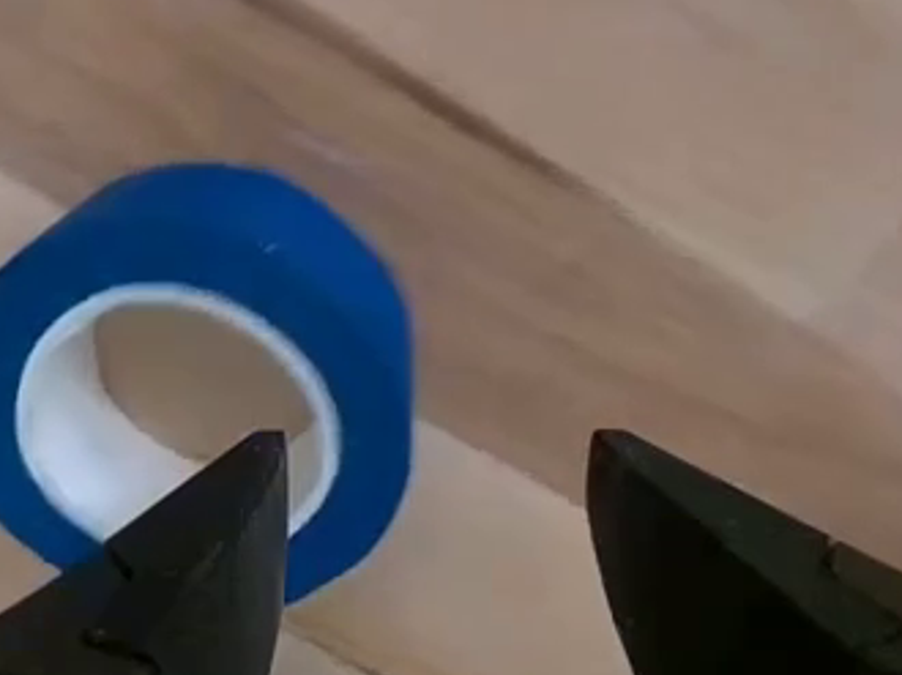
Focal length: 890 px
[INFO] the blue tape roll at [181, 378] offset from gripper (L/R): Left by 4.1 centimetres.
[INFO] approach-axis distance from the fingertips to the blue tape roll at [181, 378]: 4.1 centimetres.
